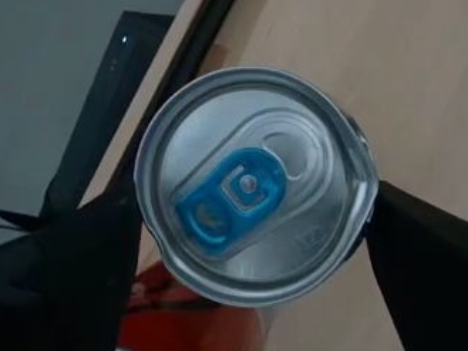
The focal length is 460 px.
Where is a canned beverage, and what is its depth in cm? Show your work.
Position in the image: (258, 179)
Edge pixels: (167, 102), (335, 270)
Size in the image = sqrt((335 - 167)^2 + (270 - 102)^2) = 238 px
Physical size: about 5.1 cm
Depth = focal length * physical size / size in the image = 460 * 5.1 / 238 = 9.9 cm
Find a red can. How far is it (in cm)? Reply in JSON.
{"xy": [195, 338], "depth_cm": 13.6}
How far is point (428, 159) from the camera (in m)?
0.22
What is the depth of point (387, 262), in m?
0.09
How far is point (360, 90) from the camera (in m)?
0.23
